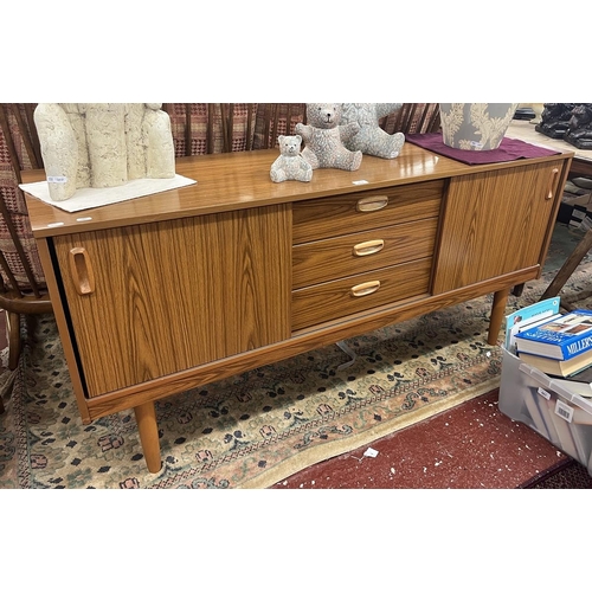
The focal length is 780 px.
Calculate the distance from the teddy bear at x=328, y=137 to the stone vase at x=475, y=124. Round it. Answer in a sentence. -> The distance from the teddy bear at x=328, y=137 to the stone vase at x=475, y=124 is 2 ft.
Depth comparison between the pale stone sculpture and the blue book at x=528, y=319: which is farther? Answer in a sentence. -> For the pale stone sculpture versus the blue book at x=528, y=319, the deeper object is the blue book.
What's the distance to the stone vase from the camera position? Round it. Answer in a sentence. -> The range from the camera to the stone vase is 8 ft.
